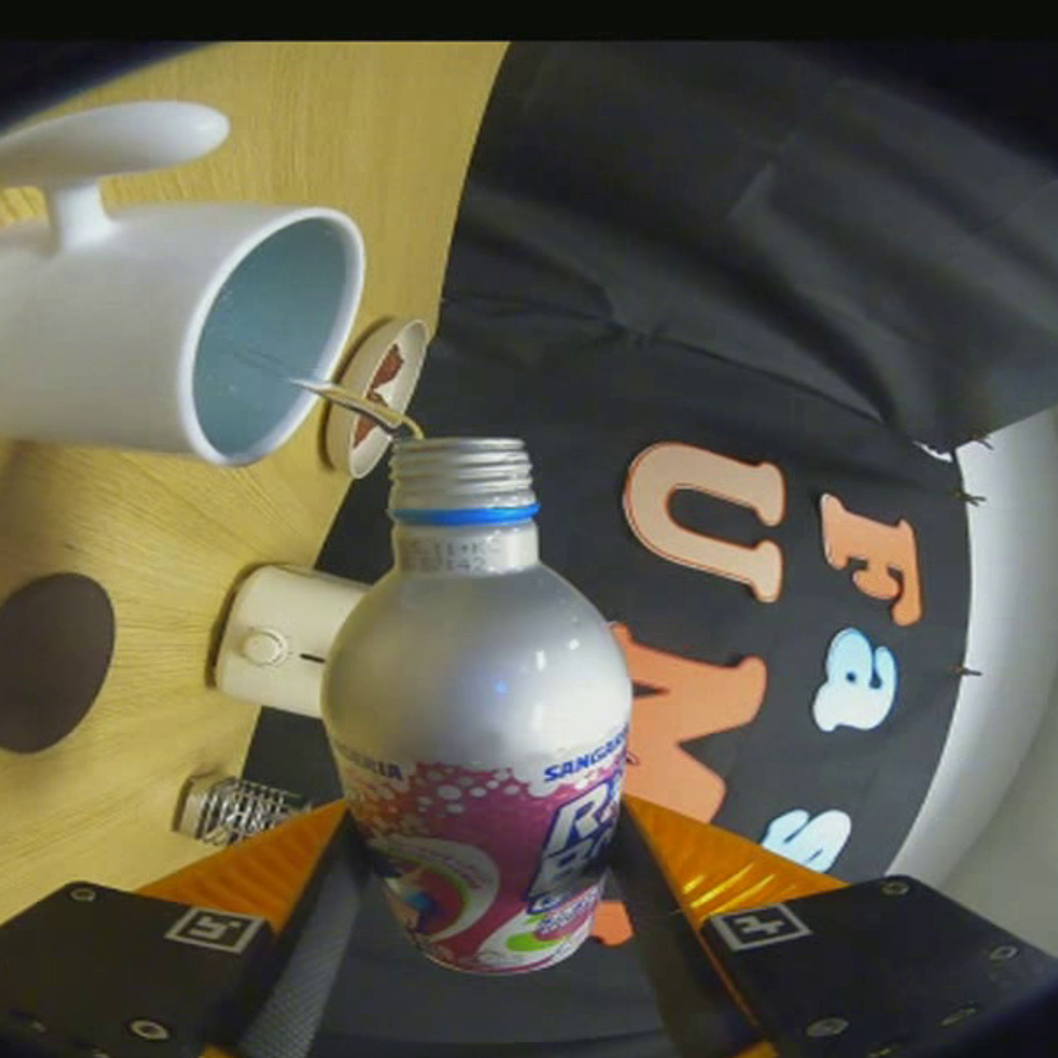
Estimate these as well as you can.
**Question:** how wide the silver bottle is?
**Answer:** That'd be about 6.0 centimeters.

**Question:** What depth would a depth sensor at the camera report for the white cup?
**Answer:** Close to 8.7 centimeters.

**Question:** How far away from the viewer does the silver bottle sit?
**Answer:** Estimated at 9.6 centimeters.

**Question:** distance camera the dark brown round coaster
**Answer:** Close to 20.2 centimeters.

